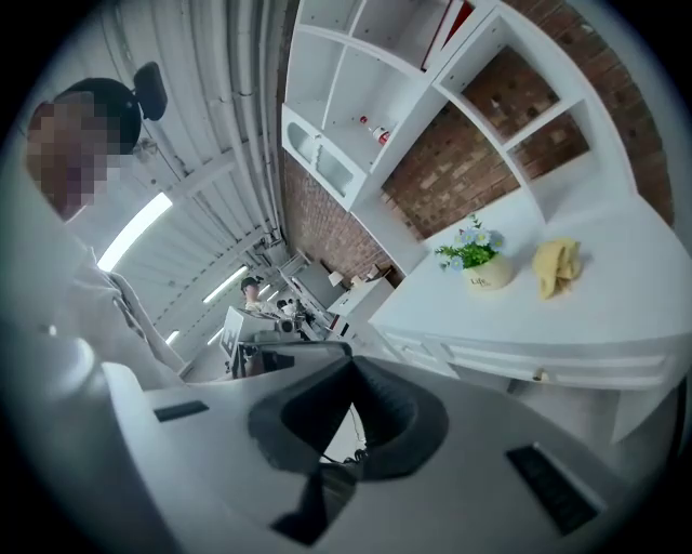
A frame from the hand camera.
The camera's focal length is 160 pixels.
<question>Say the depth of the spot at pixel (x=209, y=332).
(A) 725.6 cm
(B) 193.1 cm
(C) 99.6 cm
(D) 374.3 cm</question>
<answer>D</answer>
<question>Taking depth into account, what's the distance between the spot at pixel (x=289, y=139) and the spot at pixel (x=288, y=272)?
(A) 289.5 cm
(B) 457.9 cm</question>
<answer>A</answer>
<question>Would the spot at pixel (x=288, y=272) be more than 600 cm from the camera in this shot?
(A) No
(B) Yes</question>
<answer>A</answer>
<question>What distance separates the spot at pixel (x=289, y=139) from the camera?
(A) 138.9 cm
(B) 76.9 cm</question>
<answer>B</answer>
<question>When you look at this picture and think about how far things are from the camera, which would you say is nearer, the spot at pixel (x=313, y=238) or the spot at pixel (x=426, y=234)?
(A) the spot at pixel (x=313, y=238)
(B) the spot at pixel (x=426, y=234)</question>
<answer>B</answer>
